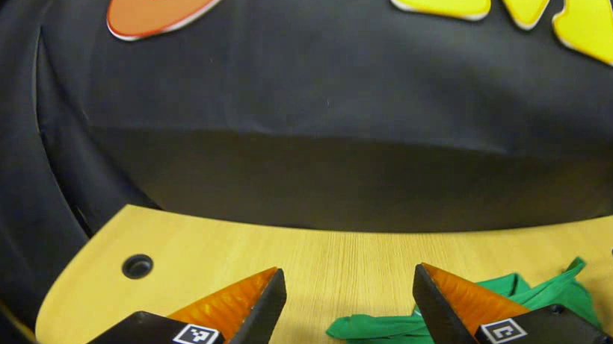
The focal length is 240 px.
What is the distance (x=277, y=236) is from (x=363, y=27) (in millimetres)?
303

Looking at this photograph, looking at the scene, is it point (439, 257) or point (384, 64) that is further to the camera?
point (439, 257)

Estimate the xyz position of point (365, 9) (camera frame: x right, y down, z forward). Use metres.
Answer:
(0.039, -0.153, 0.150)

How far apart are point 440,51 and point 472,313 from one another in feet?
0.69

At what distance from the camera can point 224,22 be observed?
17.4 cm

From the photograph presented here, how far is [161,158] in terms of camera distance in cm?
25.5

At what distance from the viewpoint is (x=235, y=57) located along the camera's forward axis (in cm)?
18.8

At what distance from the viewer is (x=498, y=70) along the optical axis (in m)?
0.14

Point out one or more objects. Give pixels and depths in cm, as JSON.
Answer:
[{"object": "light wooden table", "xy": [328, 269], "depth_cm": 27.5}]

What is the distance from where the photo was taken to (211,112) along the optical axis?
21.7cm

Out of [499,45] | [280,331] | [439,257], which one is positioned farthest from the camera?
[439,257]

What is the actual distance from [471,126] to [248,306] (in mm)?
229

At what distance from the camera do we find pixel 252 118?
21.3 cm

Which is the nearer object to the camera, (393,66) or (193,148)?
(393,66)

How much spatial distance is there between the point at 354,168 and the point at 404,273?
169mm

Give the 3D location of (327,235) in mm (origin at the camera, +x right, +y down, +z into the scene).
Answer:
(27, 101, 326)

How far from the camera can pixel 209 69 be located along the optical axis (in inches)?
7.74

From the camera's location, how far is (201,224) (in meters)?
0.35
